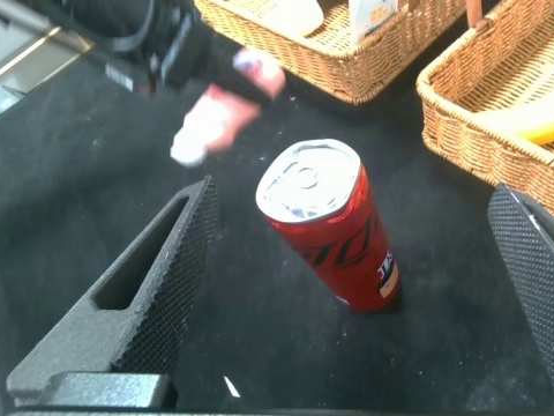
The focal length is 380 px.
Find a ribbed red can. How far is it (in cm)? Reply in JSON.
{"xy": [334, 225], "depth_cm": 19.0}
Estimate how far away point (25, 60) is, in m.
2.015
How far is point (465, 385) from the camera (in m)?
0.252
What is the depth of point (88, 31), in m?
0.240
